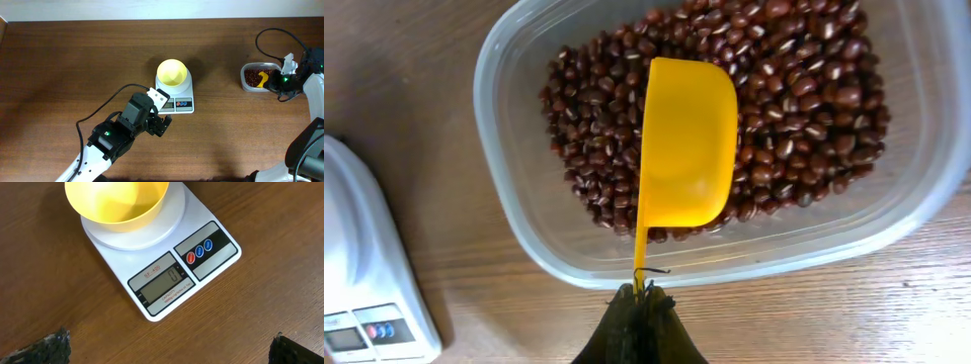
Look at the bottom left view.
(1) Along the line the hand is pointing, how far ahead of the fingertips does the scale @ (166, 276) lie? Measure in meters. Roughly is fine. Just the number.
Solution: 0.17
